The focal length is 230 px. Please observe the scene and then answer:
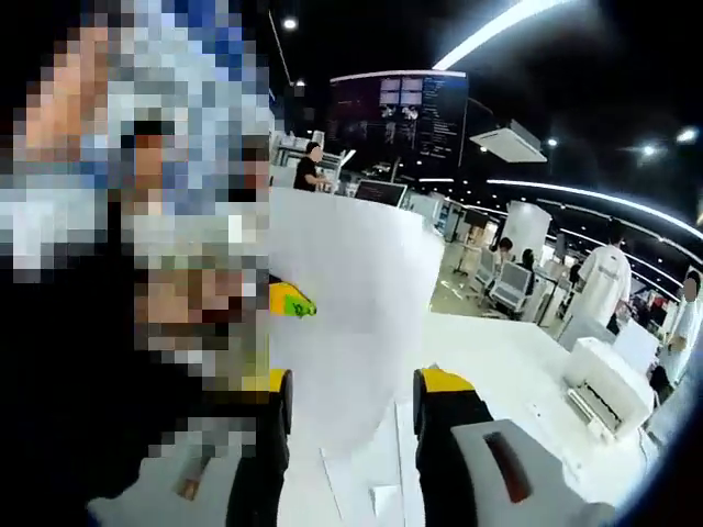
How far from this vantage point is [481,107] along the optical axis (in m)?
2.091

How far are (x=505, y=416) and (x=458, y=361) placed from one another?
0.669ft

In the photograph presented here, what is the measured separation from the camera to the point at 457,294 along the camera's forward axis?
3490 mm

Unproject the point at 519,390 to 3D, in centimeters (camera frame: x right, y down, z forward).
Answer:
(42.1, 31.3, 40.7)

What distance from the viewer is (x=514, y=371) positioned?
1.593ft

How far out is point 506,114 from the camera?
196.9 centimetres

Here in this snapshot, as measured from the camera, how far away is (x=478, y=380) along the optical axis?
443 mm

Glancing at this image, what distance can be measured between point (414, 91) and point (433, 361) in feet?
2.806

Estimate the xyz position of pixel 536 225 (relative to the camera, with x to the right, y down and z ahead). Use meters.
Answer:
(4.875, -1.093, 4.615)

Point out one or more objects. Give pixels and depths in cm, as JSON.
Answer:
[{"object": "white table", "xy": [516, 351], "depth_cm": 59.7}]

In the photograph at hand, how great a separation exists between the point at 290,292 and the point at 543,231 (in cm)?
689.6

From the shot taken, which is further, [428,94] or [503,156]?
[503,156]

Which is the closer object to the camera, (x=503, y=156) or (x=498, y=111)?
(x=498, y=111)

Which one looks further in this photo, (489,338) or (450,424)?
(489,338)

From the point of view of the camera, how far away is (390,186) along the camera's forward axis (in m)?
0.805

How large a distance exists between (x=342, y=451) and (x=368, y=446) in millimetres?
41

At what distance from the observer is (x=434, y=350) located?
0.539 metres

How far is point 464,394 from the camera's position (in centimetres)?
7.5
